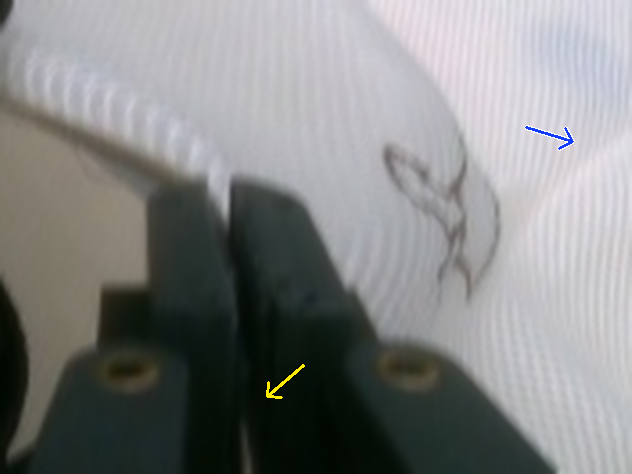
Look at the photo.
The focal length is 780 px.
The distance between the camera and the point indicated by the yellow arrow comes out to 8.0 cm.
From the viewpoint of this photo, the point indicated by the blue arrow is 34.7 cm away.
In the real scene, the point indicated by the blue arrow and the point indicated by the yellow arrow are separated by 29.3 cm, point to point.
